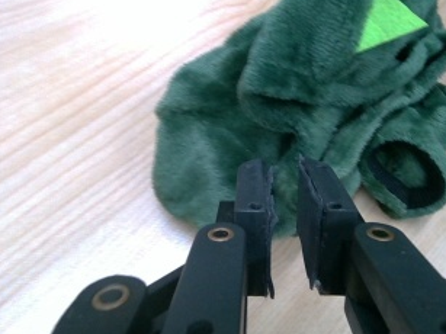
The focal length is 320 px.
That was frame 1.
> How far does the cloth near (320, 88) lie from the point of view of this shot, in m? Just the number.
0.123
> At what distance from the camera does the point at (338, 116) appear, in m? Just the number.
0.136
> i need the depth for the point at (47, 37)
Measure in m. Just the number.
0.218
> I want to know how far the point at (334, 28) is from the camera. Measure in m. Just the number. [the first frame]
0.110
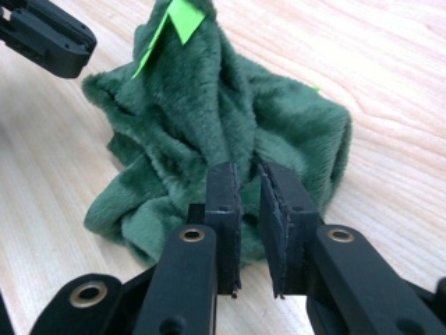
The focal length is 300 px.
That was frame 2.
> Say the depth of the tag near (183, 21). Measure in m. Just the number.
0.113
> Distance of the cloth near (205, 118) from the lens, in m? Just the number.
0.120
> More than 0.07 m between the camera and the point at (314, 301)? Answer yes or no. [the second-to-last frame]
Yes
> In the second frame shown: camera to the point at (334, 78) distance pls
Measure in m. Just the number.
0.232
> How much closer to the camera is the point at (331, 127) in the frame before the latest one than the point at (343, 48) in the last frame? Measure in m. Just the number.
0.114
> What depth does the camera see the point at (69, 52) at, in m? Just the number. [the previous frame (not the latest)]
0.213
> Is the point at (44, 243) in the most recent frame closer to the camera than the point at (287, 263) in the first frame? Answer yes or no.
No
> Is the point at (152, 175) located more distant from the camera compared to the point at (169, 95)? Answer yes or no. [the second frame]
Yes
